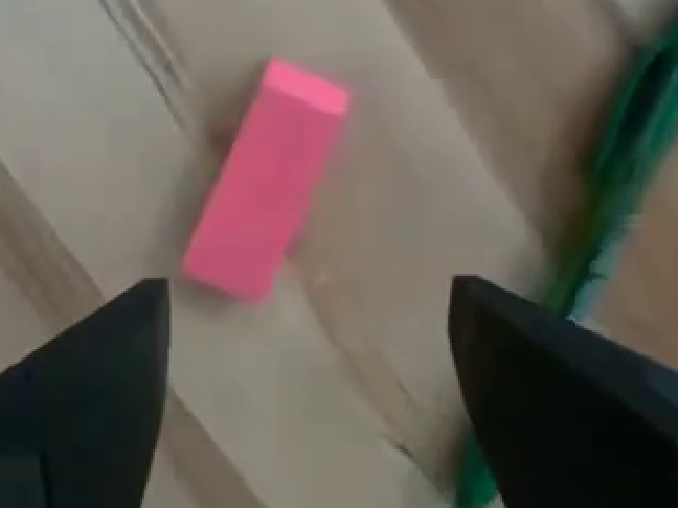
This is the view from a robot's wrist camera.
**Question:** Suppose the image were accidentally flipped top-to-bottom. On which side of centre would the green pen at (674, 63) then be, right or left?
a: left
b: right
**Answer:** b

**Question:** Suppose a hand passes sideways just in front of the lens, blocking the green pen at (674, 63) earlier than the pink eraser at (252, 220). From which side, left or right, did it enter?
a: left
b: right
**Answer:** b

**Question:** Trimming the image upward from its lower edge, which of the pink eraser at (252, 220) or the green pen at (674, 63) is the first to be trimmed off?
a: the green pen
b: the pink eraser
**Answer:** b

